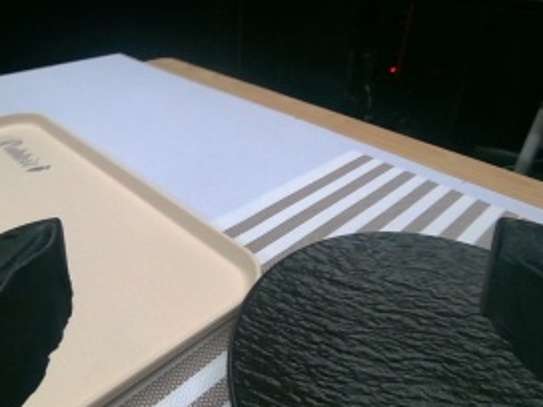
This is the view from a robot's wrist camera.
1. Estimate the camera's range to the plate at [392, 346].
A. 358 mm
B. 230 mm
B. 230 mm
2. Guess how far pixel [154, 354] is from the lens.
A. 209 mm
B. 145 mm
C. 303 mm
A. 209 mm
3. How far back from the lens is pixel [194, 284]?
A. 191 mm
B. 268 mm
B. 268 mm
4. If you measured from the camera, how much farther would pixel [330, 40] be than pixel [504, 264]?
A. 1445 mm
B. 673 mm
A. 1445 mm
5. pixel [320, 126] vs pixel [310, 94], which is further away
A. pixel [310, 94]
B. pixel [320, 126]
A. pixel [310, 94]
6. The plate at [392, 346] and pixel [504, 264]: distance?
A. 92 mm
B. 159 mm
B. 159 mm
